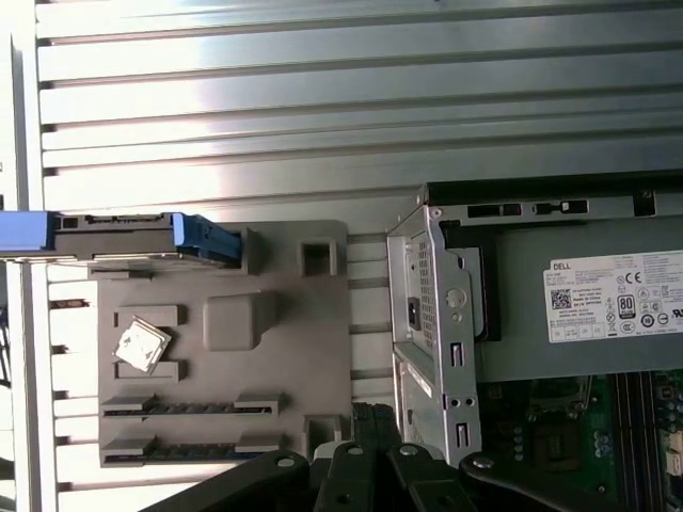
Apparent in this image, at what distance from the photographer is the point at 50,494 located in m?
0.37

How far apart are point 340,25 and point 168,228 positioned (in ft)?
0.90

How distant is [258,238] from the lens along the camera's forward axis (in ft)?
1.20

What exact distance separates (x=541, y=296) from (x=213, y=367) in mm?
271

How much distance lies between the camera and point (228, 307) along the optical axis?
22.8 centimetres

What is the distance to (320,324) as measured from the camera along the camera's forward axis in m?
0.37

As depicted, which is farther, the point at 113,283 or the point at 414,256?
the point at 113,283

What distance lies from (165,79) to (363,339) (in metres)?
0.29

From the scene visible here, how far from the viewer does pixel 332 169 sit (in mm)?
379

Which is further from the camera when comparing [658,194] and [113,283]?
[113,283]

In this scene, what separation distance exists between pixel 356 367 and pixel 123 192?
0.26 meters

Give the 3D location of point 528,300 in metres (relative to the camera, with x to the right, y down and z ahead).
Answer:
(0.096, 0.020, 0.216)

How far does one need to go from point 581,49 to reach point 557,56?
2.3cm

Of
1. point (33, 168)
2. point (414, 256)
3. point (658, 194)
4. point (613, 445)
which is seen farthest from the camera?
point (33, 168)

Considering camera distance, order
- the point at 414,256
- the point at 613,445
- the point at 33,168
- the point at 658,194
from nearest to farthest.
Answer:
the point at 658,194
the point at 414,256
the point at 613,445
the point at 33,168

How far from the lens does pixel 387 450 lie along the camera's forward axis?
115mm

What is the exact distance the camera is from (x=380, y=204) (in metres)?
0.38

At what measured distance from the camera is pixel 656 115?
0.39 meters

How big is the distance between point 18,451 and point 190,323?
188 mm

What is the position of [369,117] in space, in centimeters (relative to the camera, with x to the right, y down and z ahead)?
(2.6, -13.0, 38.2)

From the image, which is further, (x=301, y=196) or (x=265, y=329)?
(x=301, y=196)

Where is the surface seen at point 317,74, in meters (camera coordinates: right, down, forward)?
(-0.022, -0.171, 0.382)

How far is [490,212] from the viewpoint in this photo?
209 mm
